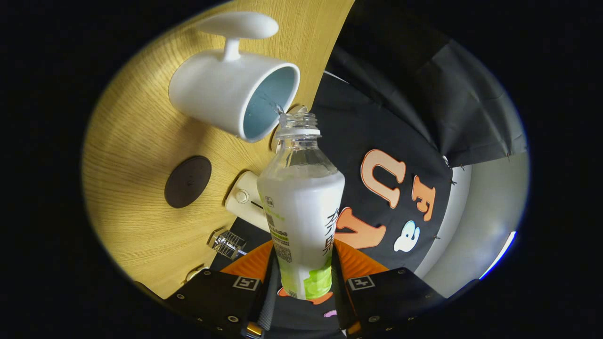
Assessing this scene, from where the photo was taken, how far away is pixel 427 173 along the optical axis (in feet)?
2.713

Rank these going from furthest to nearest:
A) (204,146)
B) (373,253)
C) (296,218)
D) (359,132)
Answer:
(359,132) > (373,253) > (204,146) > (296,218)

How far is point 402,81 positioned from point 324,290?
3.547ft

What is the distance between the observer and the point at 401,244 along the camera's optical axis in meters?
0.670

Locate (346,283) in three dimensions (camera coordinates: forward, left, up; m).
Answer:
(0.066, -0.024, -0.072)

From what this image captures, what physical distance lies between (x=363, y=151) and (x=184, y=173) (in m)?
0.736

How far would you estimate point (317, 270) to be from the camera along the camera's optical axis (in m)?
0.103

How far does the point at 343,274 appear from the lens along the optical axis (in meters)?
0.079

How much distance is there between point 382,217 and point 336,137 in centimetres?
50.2

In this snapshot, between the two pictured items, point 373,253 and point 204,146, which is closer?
point 204,146

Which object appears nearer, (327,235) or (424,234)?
(327,235)

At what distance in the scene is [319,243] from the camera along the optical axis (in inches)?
3.72

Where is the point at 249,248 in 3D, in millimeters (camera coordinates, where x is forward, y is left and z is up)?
(536, 228, -341)

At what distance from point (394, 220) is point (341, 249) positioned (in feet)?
2.423

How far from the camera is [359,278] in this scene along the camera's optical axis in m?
0.066

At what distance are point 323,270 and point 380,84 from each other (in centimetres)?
100.8

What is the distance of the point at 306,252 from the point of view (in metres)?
0.095

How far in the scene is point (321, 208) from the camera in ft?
0.278

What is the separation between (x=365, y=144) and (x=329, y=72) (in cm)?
58.4

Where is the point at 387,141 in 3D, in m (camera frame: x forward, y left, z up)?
(0.772, -0.466, 0.219)

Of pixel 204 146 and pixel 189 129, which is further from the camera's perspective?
pixel 204 146

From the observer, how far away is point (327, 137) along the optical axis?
69.6cm

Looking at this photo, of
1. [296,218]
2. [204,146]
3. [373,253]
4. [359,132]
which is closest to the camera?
[296,218]
